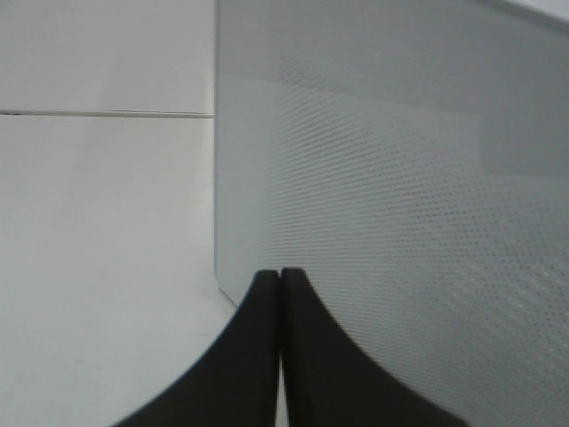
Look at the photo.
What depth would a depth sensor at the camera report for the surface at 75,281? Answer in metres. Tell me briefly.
Roughly 0.344 meters from the viewpoint.

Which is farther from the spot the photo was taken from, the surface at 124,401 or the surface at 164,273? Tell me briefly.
It's the surface at 164,273.

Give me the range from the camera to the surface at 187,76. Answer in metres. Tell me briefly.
That's 0.601 meters.

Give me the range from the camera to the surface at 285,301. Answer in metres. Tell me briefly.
Somewhere near 0.099 meters.

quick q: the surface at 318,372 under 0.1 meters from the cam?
yep

